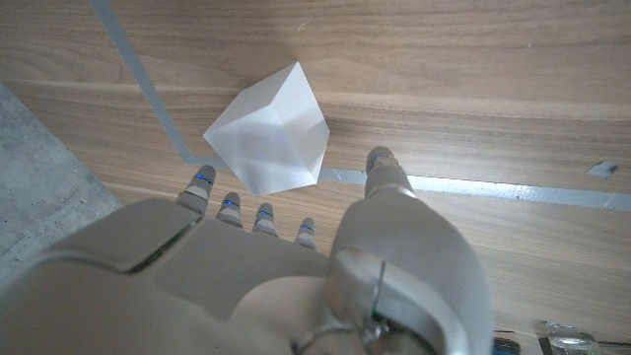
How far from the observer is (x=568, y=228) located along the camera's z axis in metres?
0.225

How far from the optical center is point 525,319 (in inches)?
18.50

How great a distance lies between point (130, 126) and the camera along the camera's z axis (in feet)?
0.898

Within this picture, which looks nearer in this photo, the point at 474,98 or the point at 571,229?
the point at 474,98

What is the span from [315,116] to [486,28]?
0.123 m

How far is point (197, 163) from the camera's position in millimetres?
291

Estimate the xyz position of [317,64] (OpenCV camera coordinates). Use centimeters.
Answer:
(0.5, -8.7, 17.4)

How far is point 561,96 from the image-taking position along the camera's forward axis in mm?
152

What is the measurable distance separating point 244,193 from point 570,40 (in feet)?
1.066

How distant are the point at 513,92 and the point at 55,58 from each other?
0.423 meters

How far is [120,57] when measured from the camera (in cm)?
21.1

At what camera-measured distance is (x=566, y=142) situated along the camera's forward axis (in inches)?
6.72

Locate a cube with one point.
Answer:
[268, 140]

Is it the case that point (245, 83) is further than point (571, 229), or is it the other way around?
point (571, 229)

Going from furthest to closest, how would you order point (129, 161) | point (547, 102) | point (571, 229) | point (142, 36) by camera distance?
point (129, 161) → point (571, 229) → point (142, 36) → point (547, 102)

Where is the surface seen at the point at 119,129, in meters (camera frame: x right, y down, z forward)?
(-0.247, -0.063, 0.283)

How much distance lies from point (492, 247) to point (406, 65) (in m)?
0.242

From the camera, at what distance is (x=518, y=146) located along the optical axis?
0.594 ft
